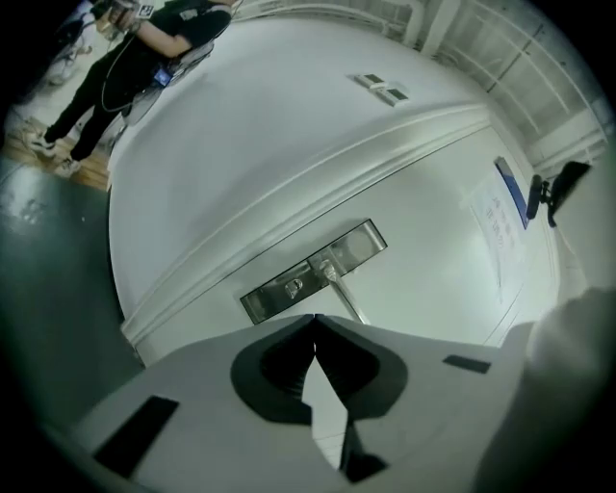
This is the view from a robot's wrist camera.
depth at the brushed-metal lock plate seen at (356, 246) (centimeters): 27.9
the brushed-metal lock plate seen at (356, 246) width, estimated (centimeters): 6.4
